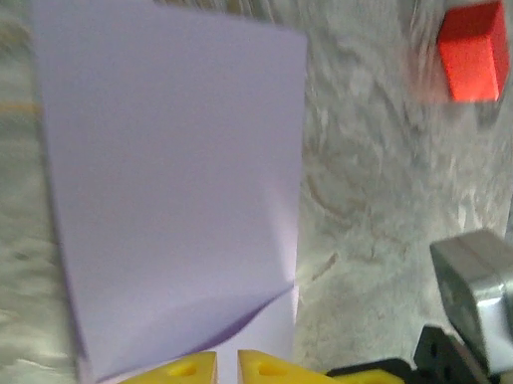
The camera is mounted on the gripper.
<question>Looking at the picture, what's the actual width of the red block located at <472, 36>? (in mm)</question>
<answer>Around 43 mm.</answer>
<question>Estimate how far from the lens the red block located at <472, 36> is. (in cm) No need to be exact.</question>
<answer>Around 24 cm.</answer>
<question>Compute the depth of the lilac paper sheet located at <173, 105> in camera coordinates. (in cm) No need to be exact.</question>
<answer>Around 12 cm.</answer>
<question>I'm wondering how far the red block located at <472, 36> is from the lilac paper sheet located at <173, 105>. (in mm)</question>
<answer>Around 223 mm.</answer>
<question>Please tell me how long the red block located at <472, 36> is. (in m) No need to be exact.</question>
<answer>Around 0.06 m.</answer>
